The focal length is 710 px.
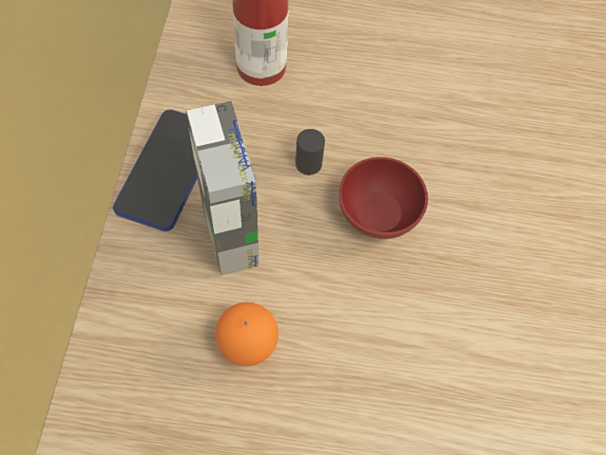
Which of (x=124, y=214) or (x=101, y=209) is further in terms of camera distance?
(x=101, y=209)

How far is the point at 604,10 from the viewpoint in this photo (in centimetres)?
93.5

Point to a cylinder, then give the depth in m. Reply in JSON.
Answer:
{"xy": [310, 152], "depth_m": 0.761}

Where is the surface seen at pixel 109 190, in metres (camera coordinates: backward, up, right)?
(-1.700, 0.090, -0.465)

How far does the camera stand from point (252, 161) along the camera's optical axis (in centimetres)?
80.9

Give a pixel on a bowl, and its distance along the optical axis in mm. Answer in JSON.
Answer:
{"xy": [383, 197], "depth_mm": 790}

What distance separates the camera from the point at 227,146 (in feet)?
1.993

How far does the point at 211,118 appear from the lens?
0.620 m

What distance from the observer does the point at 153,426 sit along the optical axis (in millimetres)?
672

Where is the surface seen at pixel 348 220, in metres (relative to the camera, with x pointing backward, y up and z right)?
(-0.739, 0.007, 0.048)

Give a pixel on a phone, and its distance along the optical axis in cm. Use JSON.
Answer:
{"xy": [160, 175], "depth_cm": 78.6}

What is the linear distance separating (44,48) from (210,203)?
1.490 meters

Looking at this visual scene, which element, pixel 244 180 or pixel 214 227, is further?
pixel 214 227

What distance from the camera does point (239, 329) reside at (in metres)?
0.660

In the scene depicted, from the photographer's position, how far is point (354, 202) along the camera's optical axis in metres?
0.782

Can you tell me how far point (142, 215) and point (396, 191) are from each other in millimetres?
278

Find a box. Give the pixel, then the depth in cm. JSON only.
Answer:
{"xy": [225, 186], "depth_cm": 59.0}

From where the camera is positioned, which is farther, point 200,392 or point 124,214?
point 124,214

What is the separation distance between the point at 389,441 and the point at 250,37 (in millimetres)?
449

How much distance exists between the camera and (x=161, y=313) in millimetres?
723

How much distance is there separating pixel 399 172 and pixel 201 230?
8.83 inches
